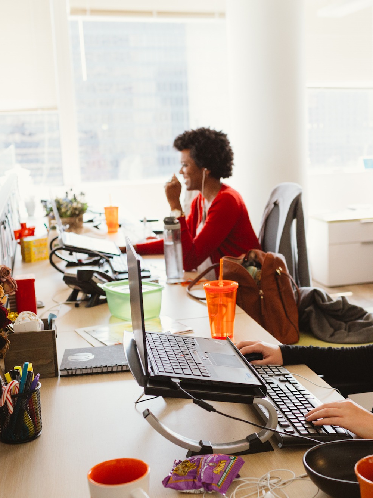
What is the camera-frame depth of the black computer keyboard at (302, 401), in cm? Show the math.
Edges: (254, 366), (326, 441)
True size across the line of sight: about 20.9 cm
Size in the image = sqrt((326 - 254)^2 + (441 - 366)^2) = 104 px
Focal length: about 610 px
Distance = focal length * true size / size in the image = 610 * 20.9 / 104 = 122.6 cm
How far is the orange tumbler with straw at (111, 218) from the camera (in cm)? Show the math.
Edges: (111, 205), (113, 233)
True size across the line of sight: about 16.0 cm
Size in the image = sqrt((113 - 111)^2 + (233 - 205)^2) = 28 px
Distance = focal length * true size / size in the image = 610 * 16.0 / 28 = 348.6 cm
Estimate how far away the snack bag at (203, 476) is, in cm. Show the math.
Edges: (162, 483), (244, 461)
True size across the line of sight: about 13.5 cm
Size in the image = sqrt((244 - 162)^2 + (483 - 461)^2) = 85 px
Distance = focal length * true size / size in the image = 610 * 13.5 / 85 = 96.9 cm
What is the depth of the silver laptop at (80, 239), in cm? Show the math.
Edges: (51, 205), (121, 253)
True size across the line of sight: about 39.3 cm
Size in the image = sqrt((121 - 51)^2 + (253 - 205)^2) = 85 px
Distance = focal length * true size / size in the image = 610 * 39.3 / 85 = 282.0 cm
